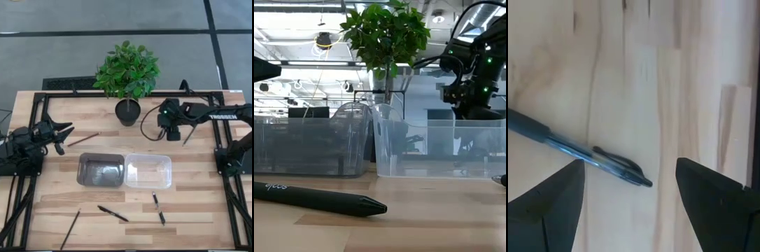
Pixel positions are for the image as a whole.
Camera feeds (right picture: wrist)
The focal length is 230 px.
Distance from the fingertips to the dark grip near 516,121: 7.2 cm.
